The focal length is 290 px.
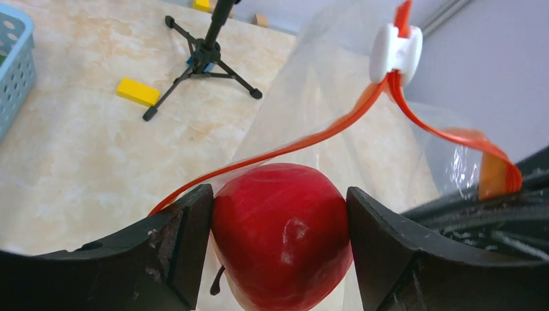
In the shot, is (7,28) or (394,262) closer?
(394,262)

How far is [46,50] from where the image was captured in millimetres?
368

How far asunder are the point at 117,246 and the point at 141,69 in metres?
0.41

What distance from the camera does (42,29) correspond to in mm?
376

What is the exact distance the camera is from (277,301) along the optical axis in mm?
122

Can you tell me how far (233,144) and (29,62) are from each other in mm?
255

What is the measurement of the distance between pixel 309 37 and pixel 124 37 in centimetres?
39.5

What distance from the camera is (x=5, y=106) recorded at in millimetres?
287

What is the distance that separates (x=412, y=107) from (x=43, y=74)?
2.575 feet

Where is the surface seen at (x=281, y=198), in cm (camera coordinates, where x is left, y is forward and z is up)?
(-0.3, 12.9, -1.9)

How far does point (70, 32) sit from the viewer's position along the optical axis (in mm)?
393

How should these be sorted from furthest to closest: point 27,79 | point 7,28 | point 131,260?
point 27,79 > point 7,28 > point 131,260

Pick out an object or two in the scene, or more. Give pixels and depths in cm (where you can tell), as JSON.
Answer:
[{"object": "round red toy fruit", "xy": [281, 237], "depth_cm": 12.0}, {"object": "clear zip-top bag", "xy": [324, 97]}]

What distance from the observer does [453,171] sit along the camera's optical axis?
2.242ft

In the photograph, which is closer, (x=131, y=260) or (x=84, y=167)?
(x=131, y=260)

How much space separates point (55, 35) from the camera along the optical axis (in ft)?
1.25

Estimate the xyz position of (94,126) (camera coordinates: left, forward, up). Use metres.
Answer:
(0.224, 0.358, 0.036)

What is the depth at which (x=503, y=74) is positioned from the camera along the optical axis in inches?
23.47
